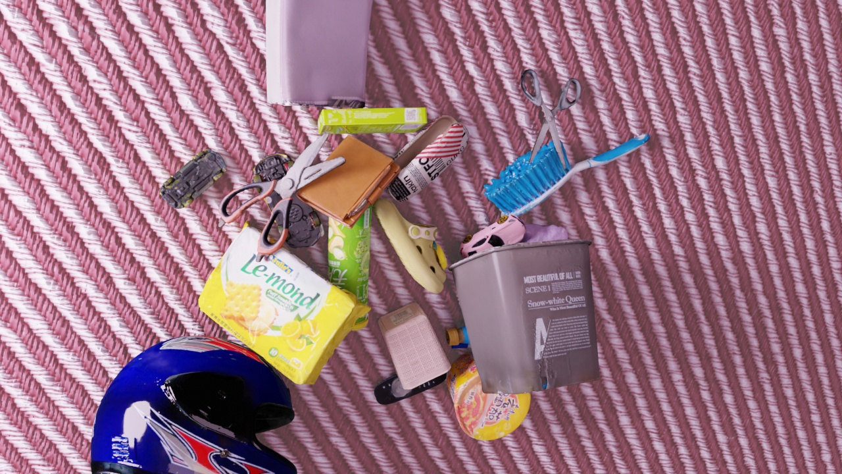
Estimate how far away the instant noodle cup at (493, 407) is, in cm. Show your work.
Edge pixels: (448, 373), (521, 422)
Real size across the line of sight ≈ 16.0 cm
Size in pixels = √((521 − 448)² + (422 − 373)²) = 88 px
Focal length ≈ 600 px
Depth = focal length × real size / size in pixels = 600 × 16.0 / 88 = 109.1 cm
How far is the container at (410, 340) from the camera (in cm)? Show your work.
Edge pixels: (396, 310), (428, 381)
Real size across the line of sight ≈ 13.5 cm
Size in pixels = √((428 − 396)² + (381 − 310)²) = 78 px
Depth = focal length × real size / size in pixels = 600 × 13.5 / 78 = 103.8 cm
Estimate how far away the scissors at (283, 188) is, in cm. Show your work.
Edge pixels: (223, 221), (328, 134)
Real size across the line of sight ≈ 20.3 cm
Size in pixels = √((328 − 223)² + (221 − 134)²) = 136 px
Depth = focal length × real size / size in pixels = 600 × 20.3 / 136 = 89.6 cm
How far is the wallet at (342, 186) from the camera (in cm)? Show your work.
Edge pixels: (377, 150), (322, 213)
Real size across the line of sight ≈ 12.8 cm
Size in pixels = √((377 − 322)² + (213 − 150)²) = 84 px
Depth = focal length × real size / size in pixels = 600 × 12.8 / 84 = 91.4 cm
